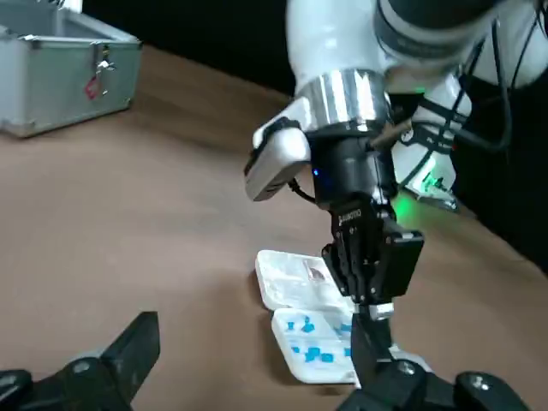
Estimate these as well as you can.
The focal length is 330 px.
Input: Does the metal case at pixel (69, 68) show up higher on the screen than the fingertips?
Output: yes
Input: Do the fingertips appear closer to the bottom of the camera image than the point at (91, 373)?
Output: no
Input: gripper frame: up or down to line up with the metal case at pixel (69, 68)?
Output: up
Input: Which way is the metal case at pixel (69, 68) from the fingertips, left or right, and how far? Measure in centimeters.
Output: left 25.7
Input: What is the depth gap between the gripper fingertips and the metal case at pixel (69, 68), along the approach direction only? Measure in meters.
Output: 0.284
